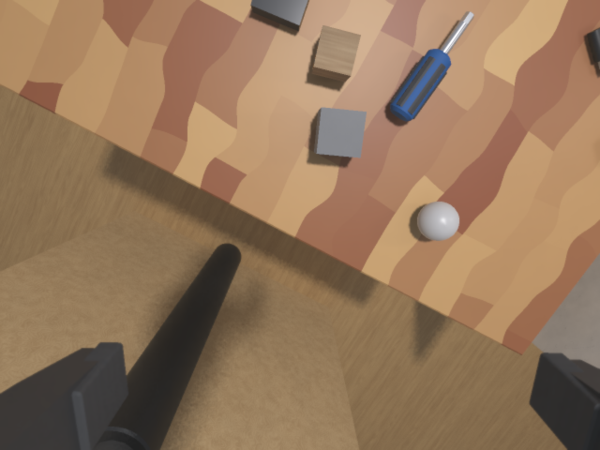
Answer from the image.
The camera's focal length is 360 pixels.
* **wrist-cam gripper alignment to the screwdriver at (427, 75):** Right by 10.7 centimeters, then up by 11.0 centimeters.
* **range to the ball at (438, 220):** 34.0 centimeters.
* **tool tip to the block at (336, 53):** 28.5 centimeters.
* **jaw tips to the block at (339, 132) forward along the approach axis:** 24.7 centimeters.
* **shift to point the fingers at the block at (281, 11):** Left by 2.4 centimeters, then up by 16.3 centimeters.
